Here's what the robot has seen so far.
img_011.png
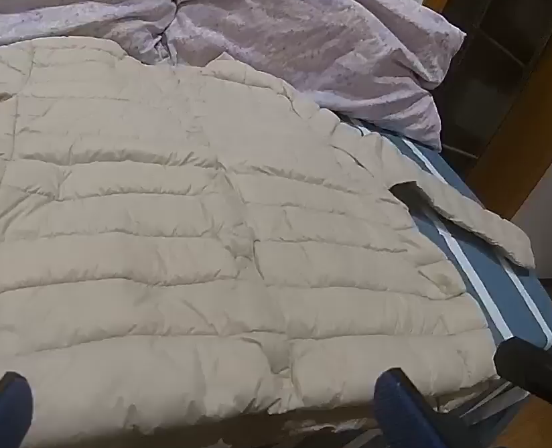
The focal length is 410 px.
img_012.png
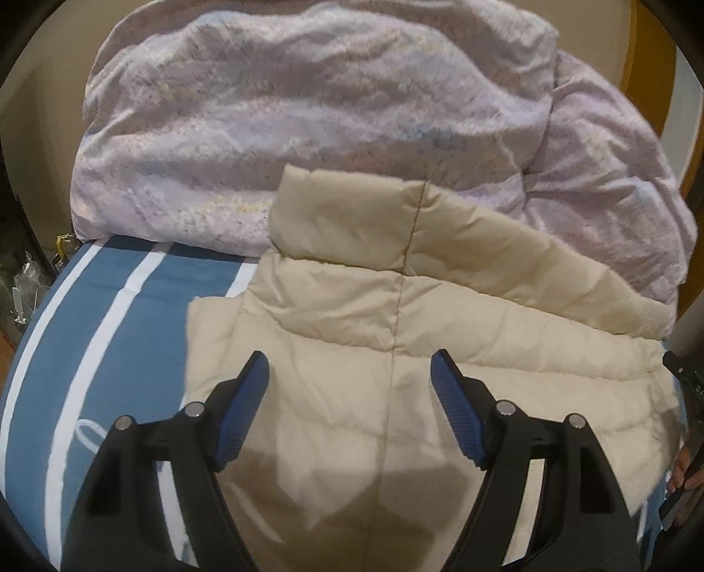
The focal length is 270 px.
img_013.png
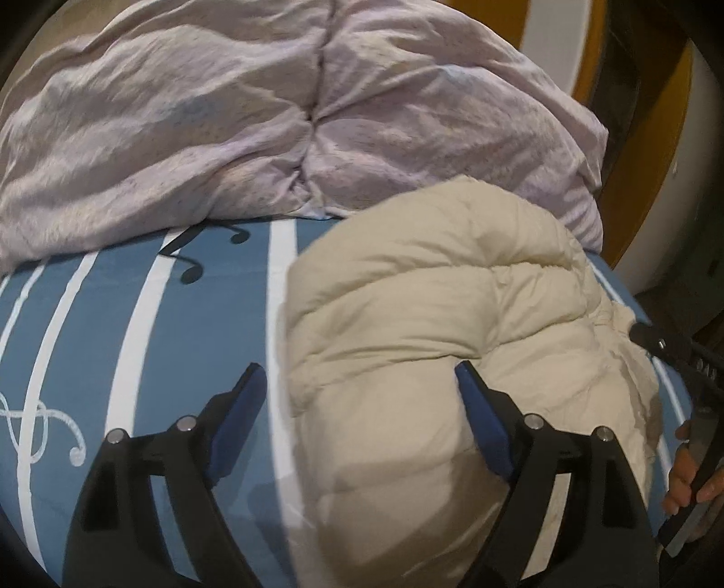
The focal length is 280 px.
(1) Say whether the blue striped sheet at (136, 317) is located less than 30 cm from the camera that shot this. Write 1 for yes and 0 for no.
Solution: 1
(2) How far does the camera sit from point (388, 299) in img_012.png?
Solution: Point (388, 299) in img_012.png lies at roughly 13.9 cm from the camera.
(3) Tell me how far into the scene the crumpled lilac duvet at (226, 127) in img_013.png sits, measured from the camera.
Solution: The camera sees the crumpled lilac duvet at (226, 127) in img_013.png at a depth of 24.4 cm.
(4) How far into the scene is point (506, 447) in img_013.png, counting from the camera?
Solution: The camera is separated from point (506, 447) in img_013.png by 6.8 cm.
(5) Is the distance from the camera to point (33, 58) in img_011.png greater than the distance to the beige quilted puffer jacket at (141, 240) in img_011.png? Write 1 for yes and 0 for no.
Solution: 1
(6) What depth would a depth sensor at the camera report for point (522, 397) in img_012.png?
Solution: Looking through the camera, point (522, 397) in img_012.png is about 11.9 cm away.
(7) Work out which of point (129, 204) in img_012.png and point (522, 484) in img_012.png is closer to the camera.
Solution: Checking point (129, 204) in img_012.png against point (522, 484) in img_012.png, the one with less depth is point (522, 484) in img_012.png.
